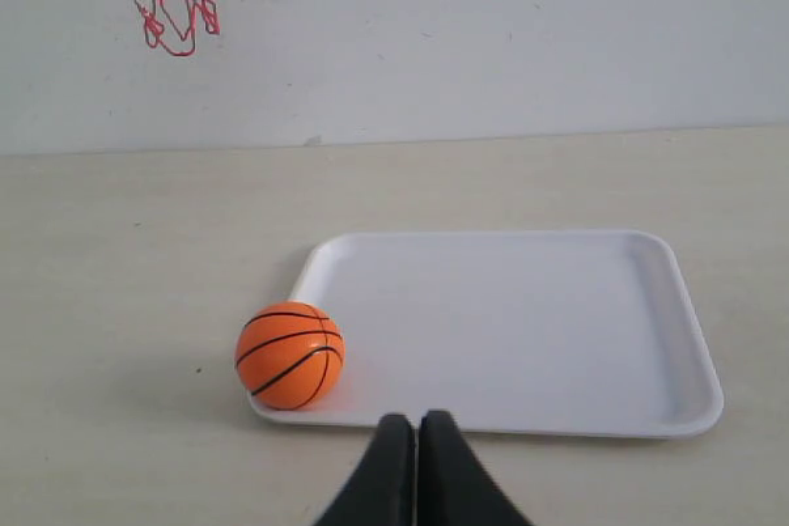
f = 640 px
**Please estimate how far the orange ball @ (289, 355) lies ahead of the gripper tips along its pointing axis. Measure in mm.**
204 mm

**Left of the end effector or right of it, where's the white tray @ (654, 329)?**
Right

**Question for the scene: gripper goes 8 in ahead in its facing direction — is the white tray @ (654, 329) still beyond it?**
Yes

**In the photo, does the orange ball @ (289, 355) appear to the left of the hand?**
Yes

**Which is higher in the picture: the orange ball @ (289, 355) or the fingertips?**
The orange ball @ (289, 355)

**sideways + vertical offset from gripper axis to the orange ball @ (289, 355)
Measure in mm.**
Left: 64 mm and down: 79 mm

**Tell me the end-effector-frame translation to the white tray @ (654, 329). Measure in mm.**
Right: 147 mm, down: 88 mm and forward: 256 mm

